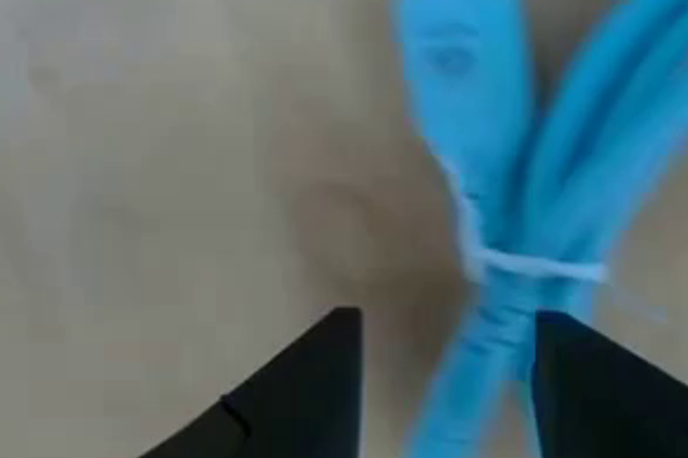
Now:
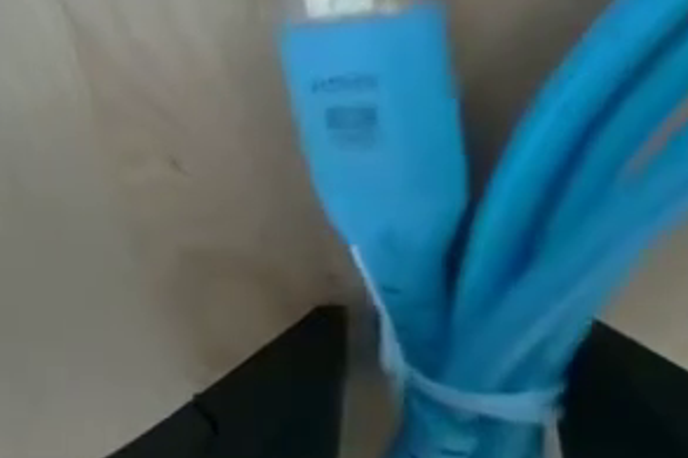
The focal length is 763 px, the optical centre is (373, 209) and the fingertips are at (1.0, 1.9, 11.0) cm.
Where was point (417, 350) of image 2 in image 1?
[492, 241]
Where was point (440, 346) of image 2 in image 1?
[509, 239]
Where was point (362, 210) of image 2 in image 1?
[453, 130]
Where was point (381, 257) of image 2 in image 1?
[465, 168]
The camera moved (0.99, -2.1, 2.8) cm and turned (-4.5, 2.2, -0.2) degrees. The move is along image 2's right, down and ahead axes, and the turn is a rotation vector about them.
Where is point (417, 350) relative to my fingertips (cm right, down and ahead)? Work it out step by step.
Match in image 1: (492, 241)
Lens distortion: small
With the camera's turn undone = (492, 241) rotated by (4.5, -2.2, 0.2) degrees = (462, 181)
Parallax in y = 181 - 350 = -169 px
Pixels from centre = 181 - 209 = -28 px
Depth = (focal length · move down - pixels from centre · move ahead) / parallax = (763 · (-2.1) - (-28) · 2.8) / (-169) = (-1602.3 - (-78.4)) / (-169) = -1523.9 / (-169) = 9.0 cm
Right of the camera = (x - centre x) · depth / focal length = (417 - 373) · 9.0 / 763 = 0.5 cm
Down from the camera = (y - centre y) · depth / focal length = (350 - 209) · 9.0 / 763 = 1.7 cm
From the fingertips = (right, down, depth) - fingertips = (0.5, 1.7, 9.0) - (1.0, 1.9, 11.0) = (-0.5, -0.2, -2.0) cm
Between the fingers? yes
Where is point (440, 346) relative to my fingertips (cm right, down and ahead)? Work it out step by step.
Match in image 1: (509, 239)
Lens distortion: small
With the camera's turn undone = (509, 239) rotated by (4.5, -2.2, 0.2) degrees = (479, 179)
Parallax in y = 179 - 346 = -167 px
Pixels from centre = 179 - 209 = -30 px
Depth = (focal length · move down - pixels from centre · move ahead) / parallax = (763 · (-2.1) - (-30) · 2.8) / (-167) = (-1602.3 - (-84)) / (-167) = -1518.3 / (-167) = 9.1 cm
Right of the camera = (x - centre x) · depth / focal length = (440 - 373) · 9.1 / 763 = 0.8 cm
Down from the camera = (y - centre y) · depth / focal length = (346 - 209) · 9.1 / 763 = 1.6 cm
From the fingertips = (right, down, depth) - fingertips = (0.8, 1.6, 9.1) - (1.0, 1.9, 11.0) = (-0.2, -0.3, -1.9) cm
Between the fingers? yes
